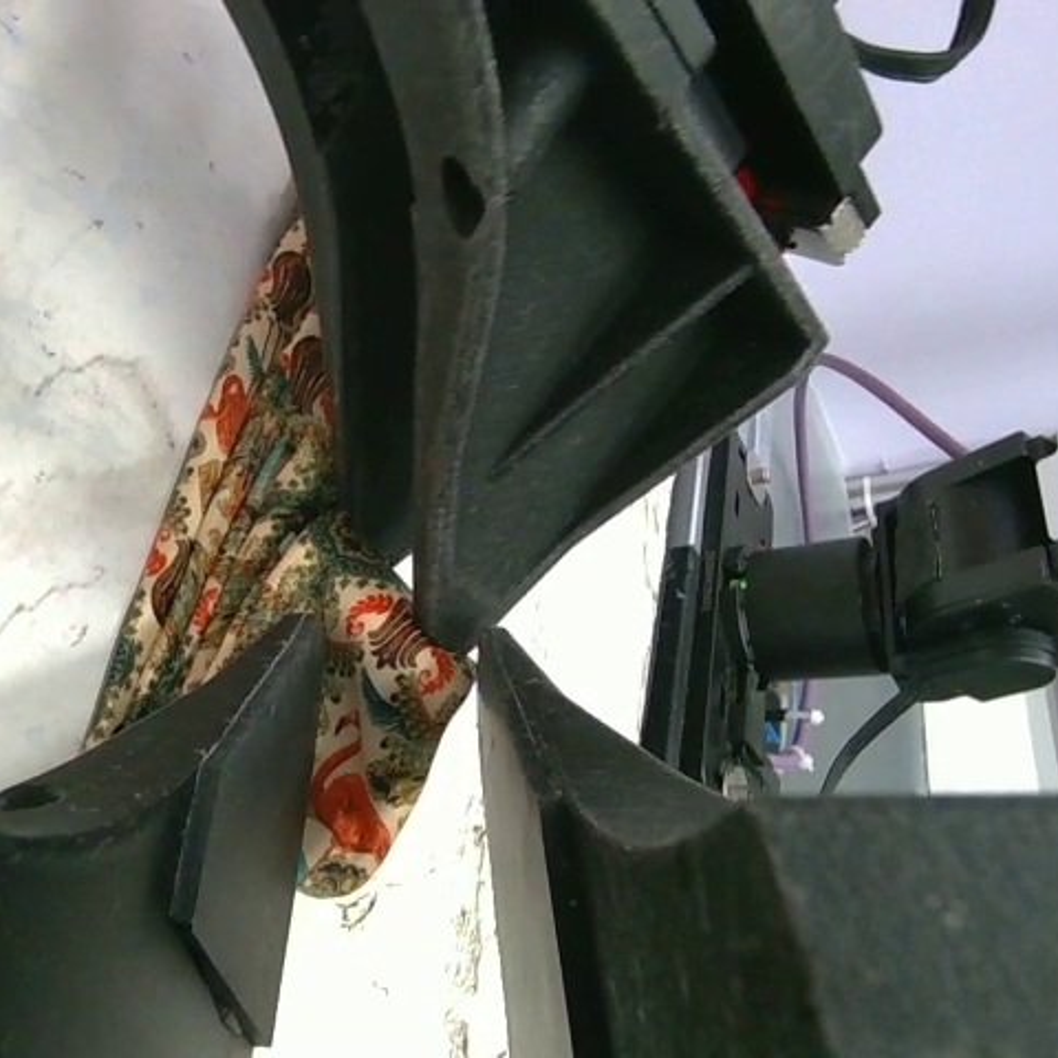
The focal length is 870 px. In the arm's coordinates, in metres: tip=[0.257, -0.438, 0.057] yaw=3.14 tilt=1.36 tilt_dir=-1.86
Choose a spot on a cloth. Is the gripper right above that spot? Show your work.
Cloth: pixel (256, 549)
Going straight down, the gripper lands at: (389, 648)
Error right in the image ≈ -0.011 m
Error up in the image ≈ 0.020 m
Image right, in the arm's axes = (cos(yaw), sin(yaw)) = (cos(3.14), sin(3.14)) = (-1.000, 0.002)
Image up, in the arm's axes = (-sin(yaw), cos(yaw)) = (-0.002, -1.000)
Move = error right × image right + error up × image up = -0.011 × (-1.000, 0.002) + 0.020 × (-0.002, -1.000) = (0.011, -0.020) m
Target = tip + move = (0.257, -0.438) + (0.011, -0.020) = (0.268, -0.458) m
Distance to move = √(0.011² + (-0.020)²) = 0.023 m
Lined up (within 0.02 m)? 0.023 ≥ 0.02, so no
